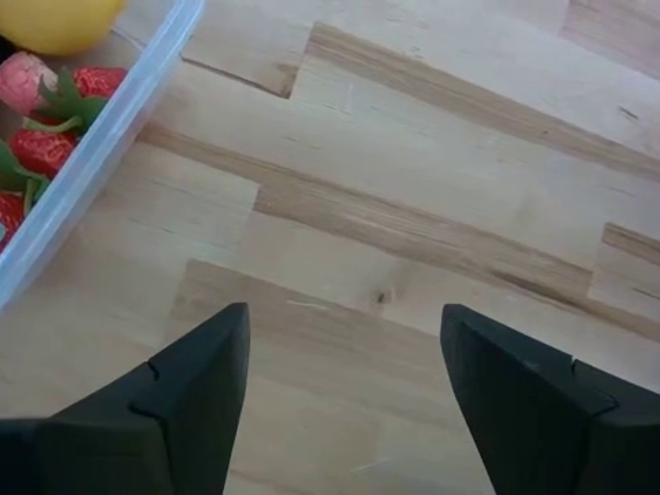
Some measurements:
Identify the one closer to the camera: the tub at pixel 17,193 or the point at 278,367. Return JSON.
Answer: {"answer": "tub at pixel 17,193"}
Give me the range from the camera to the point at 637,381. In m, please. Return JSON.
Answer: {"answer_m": 0.25}
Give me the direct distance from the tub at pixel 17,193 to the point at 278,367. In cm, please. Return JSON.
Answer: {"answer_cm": 13}
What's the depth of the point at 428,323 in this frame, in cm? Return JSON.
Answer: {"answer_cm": 23}
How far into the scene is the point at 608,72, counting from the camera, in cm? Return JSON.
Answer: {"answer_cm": 25}
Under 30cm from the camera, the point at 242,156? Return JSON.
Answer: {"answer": true}
